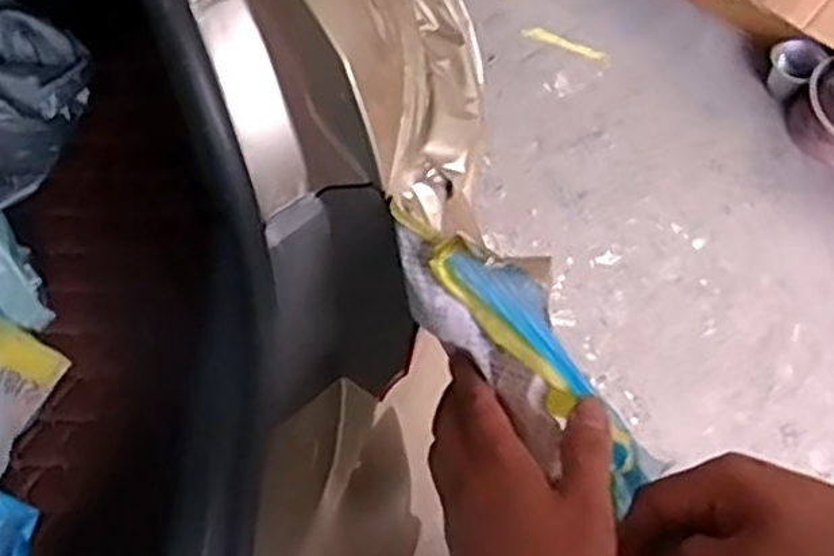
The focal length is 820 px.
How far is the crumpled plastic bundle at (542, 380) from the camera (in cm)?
41.7
